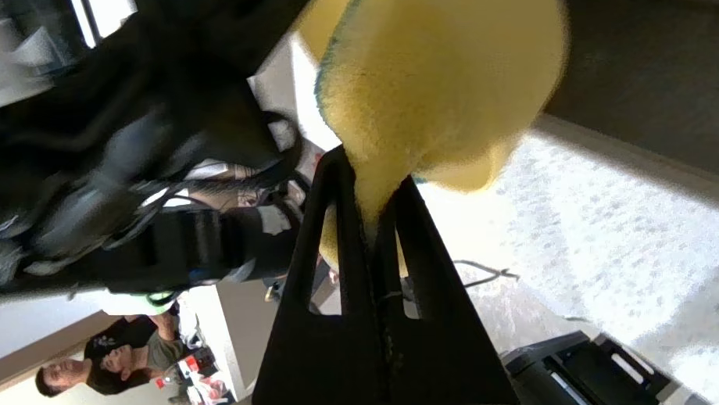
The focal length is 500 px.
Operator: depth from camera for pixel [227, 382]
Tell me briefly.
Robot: It's about 169.7 cm away.
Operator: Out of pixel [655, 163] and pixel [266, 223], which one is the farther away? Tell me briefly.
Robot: It's pixel [266, 223].
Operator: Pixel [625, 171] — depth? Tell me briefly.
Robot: I'd say 22.9 cm.
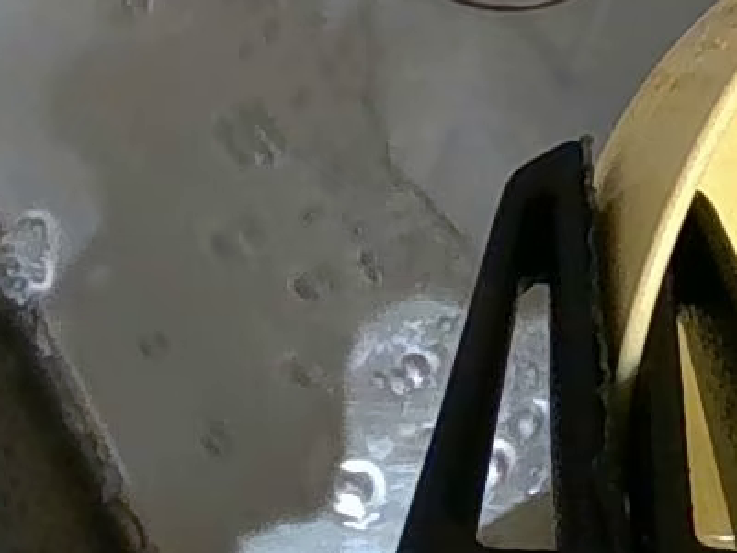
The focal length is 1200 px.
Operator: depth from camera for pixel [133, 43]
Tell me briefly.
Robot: It's about 44.1 cm away.
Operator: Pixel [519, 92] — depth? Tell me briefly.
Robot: I'd say 44.3 cm.
